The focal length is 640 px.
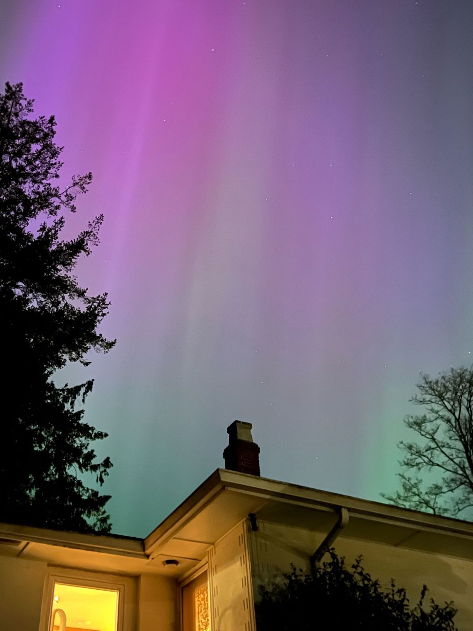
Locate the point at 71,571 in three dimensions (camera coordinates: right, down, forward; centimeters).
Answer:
(-279, 429, 1095)

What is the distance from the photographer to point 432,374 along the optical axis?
2571 cm

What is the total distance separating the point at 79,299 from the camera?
21.2 m

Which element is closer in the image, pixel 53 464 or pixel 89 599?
pixel 89 599

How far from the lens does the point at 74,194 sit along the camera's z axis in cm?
2134

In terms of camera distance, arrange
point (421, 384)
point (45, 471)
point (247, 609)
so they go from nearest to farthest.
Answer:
point (247, 609), point (45, 471), point (421, 384)

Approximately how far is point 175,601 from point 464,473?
54.5ft

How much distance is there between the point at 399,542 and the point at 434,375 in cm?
1540

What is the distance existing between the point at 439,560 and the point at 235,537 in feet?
12.8

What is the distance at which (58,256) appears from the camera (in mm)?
20975

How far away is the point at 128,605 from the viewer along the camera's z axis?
36.9 feet

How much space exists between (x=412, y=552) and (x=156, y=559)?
14.4 ft

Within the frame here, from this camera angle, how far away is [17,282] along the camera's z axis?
20192 mm

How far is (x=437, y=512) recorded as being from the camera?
26.0 meters

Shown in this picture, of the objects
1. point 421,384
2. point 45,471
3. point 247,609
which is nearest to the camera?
point 247,609

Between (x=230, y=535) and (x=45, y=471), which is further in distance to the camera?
(x=45, y=471)

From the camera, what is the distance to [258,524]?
33.5 ft

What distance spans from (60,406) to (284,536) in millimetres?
11699

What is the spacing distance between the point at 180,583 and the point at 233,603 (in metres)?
2.06

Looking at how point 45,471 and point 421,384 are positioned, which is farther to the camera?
point 421,384

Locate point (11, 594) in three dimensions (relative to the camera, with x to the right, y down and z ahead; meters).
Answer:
(-3.58, 4.40, 10.23)

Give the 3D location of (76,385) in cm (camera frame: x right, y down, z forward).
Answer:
(-532, 232, 2114)

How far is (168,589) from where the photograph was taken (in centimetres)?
1168
